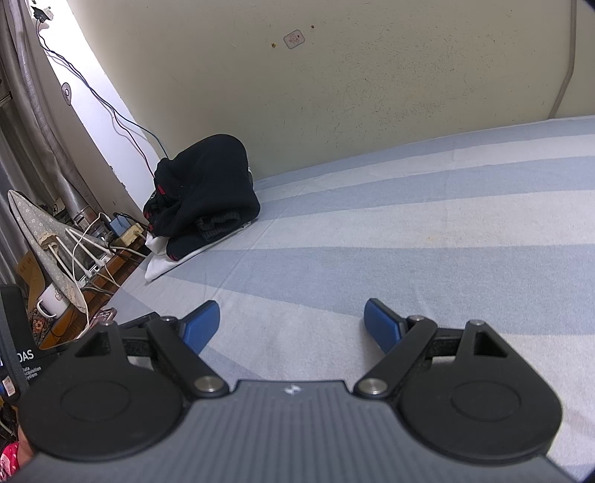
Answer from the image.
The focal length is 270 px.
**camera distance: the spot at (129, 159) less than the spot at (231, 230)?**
No.

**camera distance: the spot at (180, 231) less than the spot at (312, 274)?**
No.

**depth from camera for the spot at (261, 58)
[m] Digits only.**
0.400

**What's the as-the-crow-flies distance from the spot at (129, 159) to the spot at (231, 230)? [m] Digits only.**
0.537

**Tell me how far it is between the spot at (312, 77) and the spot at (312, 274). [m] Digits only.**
0.324

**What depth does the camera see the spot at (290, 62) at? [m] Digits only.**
0.382

